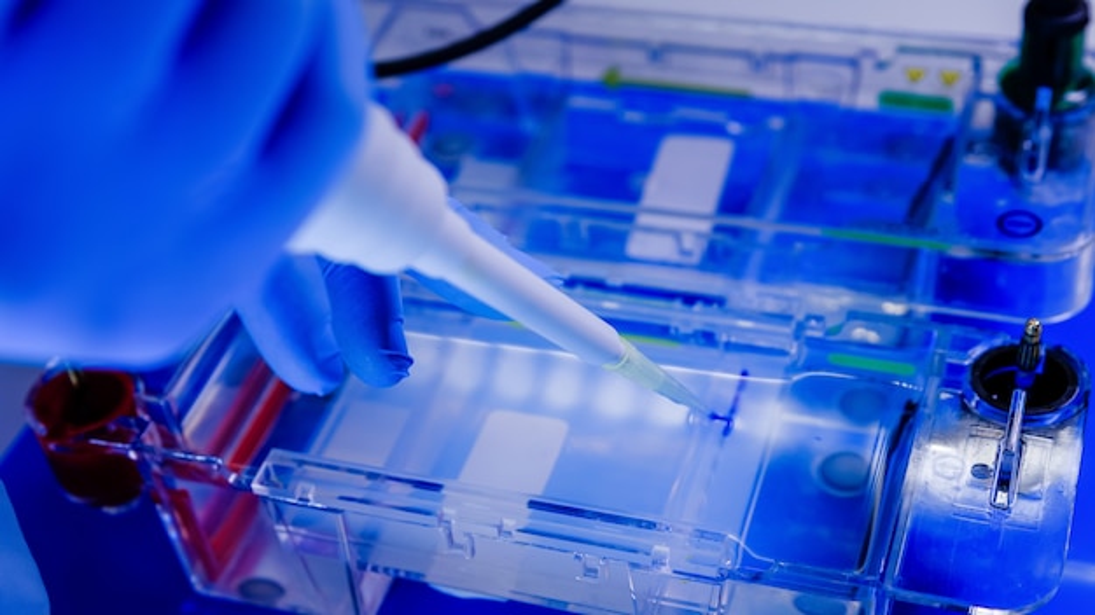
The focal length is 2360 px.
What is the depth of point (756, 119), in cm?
73.7
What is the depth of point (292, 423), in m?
0.630
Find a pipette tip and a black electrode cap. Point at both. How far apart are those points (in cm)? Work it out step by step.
Pipette tip: at (653, 378), depth ~ 58.7 cm
Black electrode cap: at (1039, 393), depth ~ 58.8 cm
Offset in the image plane ~ 9.6 cm
Depth offset = 58.8 - 58.7 = 0.1 cm
Total distance = sqrt(offset in the image plane**2 + depth offset**2) = sqrt(9.6**2 + 0.1**2) = 9.6 cm
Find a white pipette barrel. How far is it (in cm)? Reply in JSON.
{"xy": [453, 252], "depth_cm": 46.9}
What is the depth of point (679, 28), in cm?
74.2
